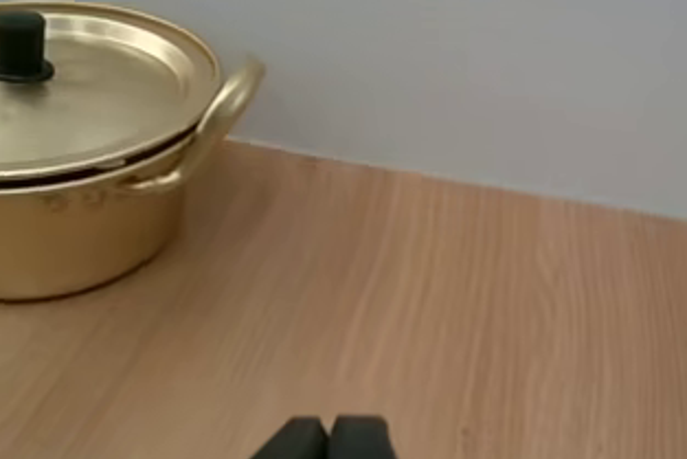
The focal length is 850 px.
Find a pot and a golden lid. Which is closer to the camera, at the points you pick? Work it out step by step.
Pot: pixel (18, 174), depth ≈ 30.4 cm
Golden lid: pixel (27, 91), depth ≈ 35.2 cm
Comparison: 30.4 < 35.2
Closer to the camera: pot
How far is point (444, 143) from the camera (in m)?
0.476
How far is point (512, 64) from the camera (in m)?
0.445
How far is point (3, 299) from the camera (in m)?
0.351
